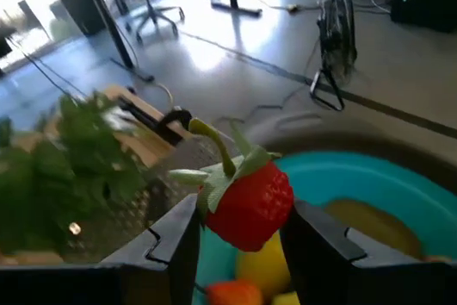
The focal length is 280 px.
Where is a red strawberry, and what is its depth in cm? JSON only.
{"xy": [232, 295], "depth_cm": 16.4}
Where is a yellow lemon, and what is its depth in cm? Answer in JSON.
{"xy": [261, 266], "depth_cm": 18.7}
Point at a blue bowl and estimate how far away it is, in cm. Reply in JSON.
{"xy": [332, 176], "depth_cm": 21.1}
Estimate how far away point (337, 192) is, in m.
0.211
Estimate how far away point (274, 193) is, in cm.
8.6
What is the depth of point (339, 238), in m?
0.068
